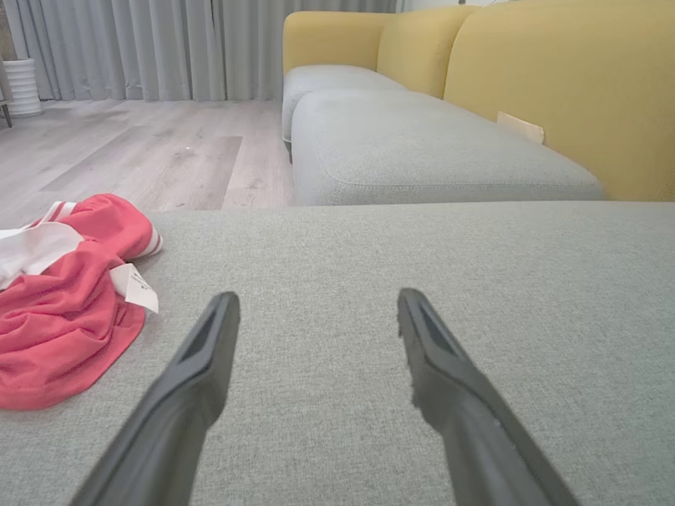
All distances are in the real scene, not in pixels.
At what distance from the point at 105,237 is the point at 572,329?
0.39 metres

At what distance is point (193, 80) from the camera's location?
3.56 m

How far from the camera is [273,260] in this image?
0.37 metres

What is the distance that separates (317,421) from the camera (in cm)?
22.6

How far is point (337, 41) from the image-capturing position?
108.52 inches

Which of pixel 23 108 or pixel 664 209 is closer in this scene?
pixel 664 209

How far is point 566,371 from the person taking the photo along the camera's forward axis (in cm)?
26.4

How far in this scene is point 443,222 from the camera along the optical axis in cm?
46.1

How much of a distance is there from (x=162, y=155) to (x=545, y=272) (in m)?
2.03

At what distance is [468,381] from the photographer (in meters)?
0.07

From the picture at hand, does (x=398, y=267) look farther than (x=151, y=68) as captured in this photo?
No

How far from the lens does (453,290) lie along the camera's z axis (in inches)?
13.15

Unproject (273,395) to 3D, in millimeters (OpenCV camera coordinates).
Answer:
(-38, 85, 239)

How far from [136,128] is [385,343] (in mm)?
2750

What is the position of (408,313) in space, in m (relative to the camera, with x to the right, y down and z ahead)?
(0.017, 0.014, 0.097)

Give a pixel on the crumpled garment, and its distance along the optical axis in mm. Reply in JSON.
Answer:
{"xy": [0, 334], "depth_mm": 237}

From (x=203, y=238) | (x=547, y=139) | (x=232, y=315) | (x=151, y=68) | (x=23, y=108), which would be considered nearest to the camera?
(x=232, y=315)

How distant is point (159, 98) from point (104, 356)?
3.89m
